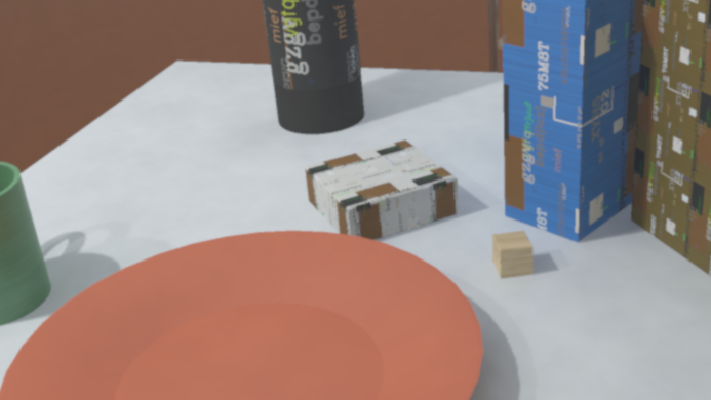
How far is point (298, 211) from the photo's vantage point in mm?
664

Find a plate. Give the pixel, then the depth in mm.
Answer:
[250, 351], 516 mm

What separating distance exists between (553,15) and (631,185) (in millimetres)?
148

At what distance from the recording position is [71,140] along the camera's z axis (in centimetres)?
81.6

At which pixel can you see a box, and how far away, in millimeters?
(382, 191), 617 millimeters

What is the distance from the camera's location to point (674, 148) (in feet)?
1.801

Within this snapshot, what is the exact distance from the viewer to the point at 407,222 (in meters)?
0.624

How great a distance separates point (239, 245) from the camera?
0.586 meters

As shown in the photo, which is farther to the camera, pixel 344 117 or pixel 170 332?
pixel 344 117

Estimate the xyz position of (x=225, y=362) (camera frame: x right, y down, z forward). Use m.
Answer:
(-0.071, 0.088, 0.509)

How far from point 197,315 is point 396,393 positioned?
14.3cm

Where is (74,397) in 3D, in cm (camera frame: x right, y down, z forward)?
(-14.4, 10.1, 48.4)

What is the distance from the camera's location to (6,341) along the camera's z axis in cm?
55.3

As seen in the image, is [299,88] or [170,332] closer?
[170,332]

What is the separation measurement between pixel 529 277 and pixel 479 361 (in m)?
0.119

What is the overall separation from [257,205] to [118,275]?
14.1 cm

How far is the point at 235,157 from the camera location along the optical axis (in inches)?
29.74

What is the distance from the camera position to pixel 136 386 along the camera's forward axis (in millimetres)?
498

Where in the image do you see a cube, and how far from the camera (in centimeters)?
(512, 253), 55.7 centimeters
